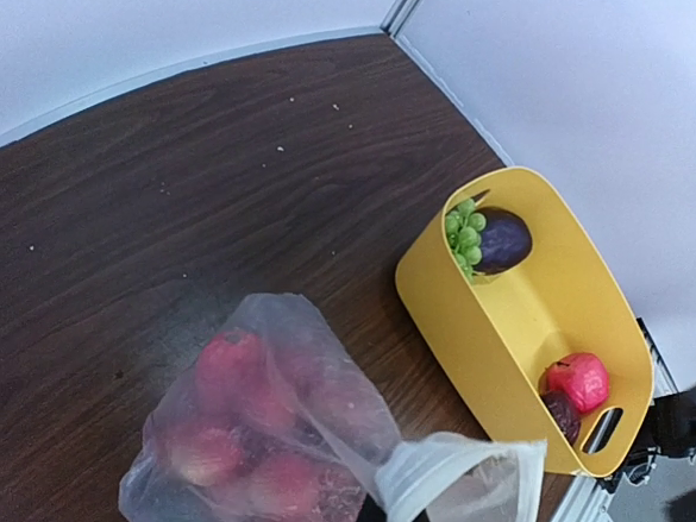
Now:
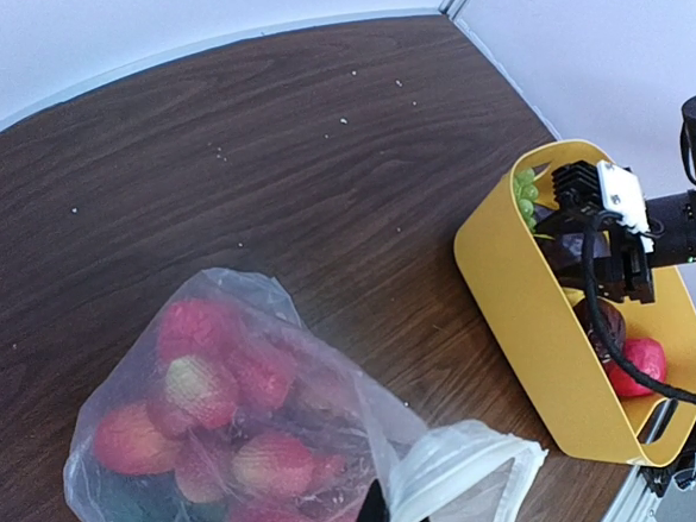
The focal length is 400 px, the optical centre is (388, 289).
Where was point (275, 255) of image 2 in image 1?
[217, 283]
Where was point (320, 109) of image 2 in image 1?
[259, 139]
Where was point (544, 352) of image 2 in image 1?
[473, 364]
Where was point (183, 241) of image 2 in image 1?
[132, 274]
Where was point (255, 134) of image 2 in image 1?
[196, 167]
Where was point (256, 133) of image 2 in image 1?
[197, 166]
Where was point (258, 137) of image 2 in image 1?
[200, 169]
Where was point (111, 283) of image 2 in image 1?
[68, 316]
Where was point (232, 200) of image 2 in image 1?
[176, 232]
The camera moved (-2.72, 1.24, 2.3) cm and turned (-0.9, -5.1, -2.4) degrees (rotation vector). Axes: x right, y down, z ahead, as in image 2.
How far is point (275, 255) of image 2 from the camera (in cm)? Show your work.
Match in image 1: (217, 283)
Lens distortion: too large to triangulate
Depth: about 32.3 cm
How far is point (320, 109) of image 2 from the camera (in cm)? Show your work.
Match in image 1: (259, 139)
Lens distortion: too large to triangulate
Depth: about 39.3 cm
